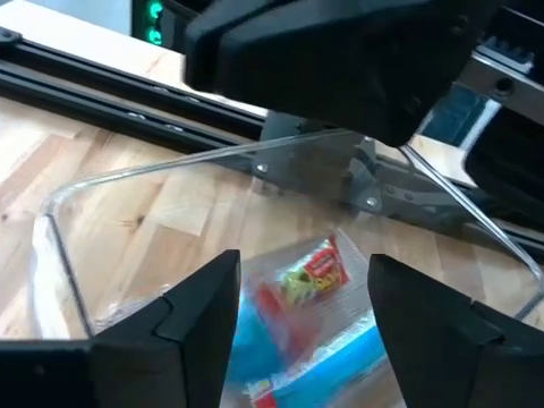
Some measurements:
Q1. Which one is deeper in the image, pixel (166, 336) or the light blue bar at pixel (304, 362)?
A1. The light blue bar at pixel (304, 362)

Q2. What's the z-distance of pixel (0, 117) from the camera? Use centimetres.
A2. ~32.3 centimeters

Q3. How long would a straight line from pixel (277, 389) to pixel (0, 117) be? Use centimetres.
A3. ~32.3 centimeters

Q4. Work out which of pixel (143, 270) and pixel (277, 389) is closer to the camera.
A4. Pixel (277, 389)

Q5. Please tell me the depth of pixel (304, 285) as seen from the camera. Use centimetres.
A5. ~24.8 centimeters

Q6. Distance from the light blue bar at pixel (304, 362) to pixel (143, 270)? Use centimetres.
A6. ~12.6 centimeters

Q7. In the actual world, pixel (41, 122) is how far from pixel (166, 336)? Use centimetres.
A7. ~34.5 centimeters

